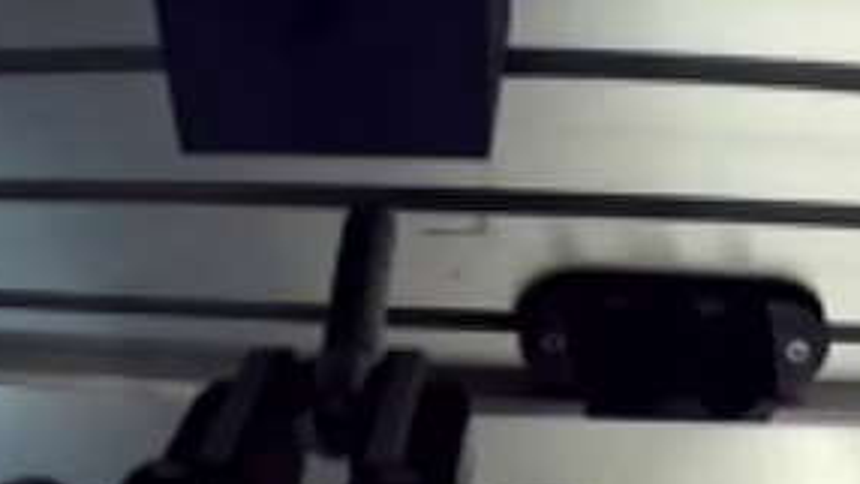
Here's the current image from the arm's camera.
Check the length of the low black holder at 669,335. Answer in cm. The physical length of the low black holder at 669,335 comes to roughly 10.4 centimeters.
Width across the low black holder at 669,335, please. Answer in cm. The breadth of the low black holder at 669,335 is about 4.7 centimeters.
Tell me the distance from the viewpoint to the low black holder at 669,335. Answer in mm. Measured from the camera, the low black holder at 669,335 is 371 millimeters away.
